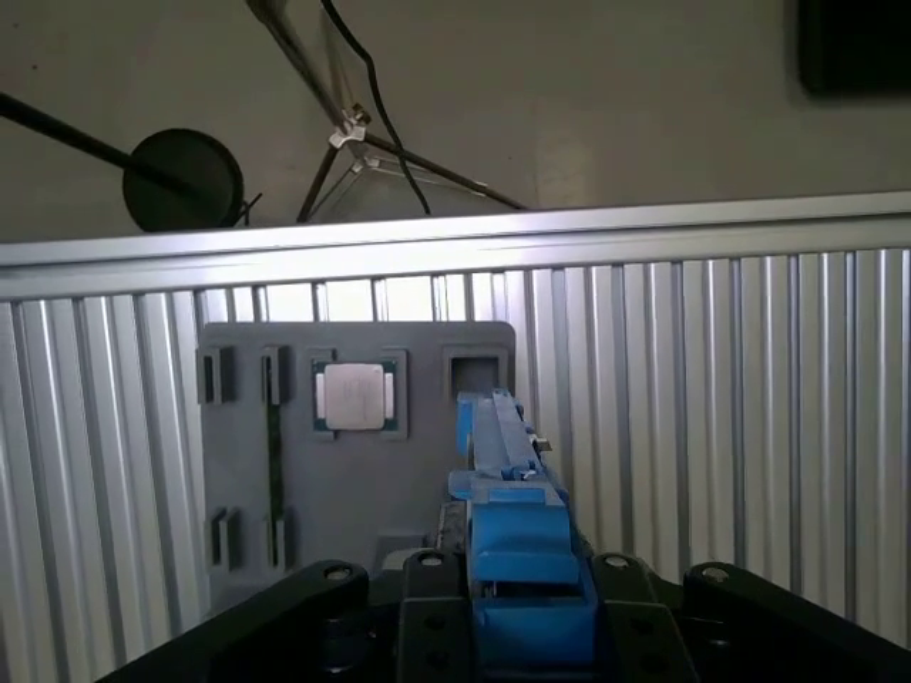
A gripper closing on the square silver processor chip located at (352,384) needs an opening of about 3.8 centimetres.
